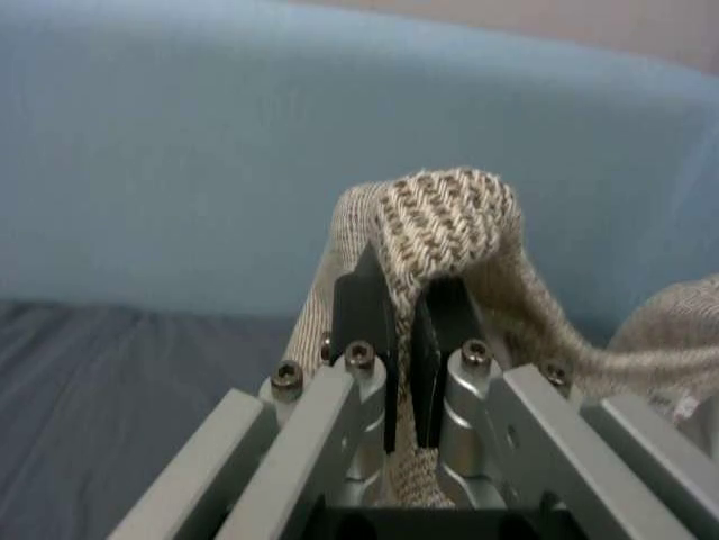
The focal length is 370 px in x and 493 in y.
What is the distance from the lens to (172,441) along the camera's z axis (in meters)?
0.448

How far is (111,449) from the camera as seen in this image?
1.419ft

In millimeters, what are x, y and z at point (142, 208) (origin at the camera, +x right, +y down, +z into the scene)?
(-336, -74, 565)

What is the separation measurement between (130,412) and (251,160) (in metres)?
0.309

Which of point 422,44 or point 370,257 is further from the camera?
point 422,44

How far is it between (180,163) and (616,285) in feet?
2.707

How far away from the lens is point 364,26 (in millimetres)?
543

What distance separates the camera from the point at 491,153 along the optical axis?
591 millimetres

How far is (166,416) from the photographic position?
475 mm

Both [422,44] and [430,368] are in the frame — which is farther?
[422,44]

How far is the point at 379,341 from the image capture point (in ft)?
0.330

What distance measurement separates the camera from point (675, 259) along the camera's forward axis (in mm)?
677

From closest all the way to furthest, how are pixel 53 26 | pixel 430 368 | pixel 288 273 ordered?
1. pixel 430 368
2. pixel 53 26
3. pixel 288 273

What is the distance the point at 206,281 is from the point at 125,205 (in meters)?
0.150

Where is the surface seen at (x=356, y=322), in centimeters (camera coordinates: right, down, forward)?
(0.0, 1.1, 10.6)

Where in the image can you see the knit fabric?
[446, 219]

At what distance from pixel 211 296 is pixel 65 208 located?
234 mm

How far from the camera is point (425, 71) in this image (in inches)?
21.24
